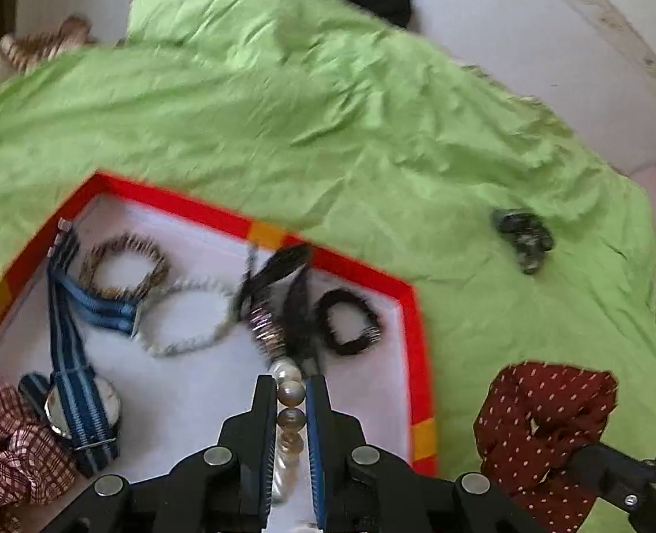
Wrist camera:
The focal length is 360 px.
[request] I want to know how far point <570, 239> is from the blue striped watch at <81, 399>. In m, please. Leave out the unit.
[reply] 0.69
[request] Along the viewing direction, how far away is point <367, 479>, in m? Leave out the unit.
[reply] 0.07
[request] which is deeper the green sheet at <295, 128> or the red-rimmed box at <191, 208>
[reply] green sheet
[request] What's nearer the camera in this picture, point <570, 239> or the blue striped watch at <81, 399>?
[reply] blue striped watch at <81, 399>
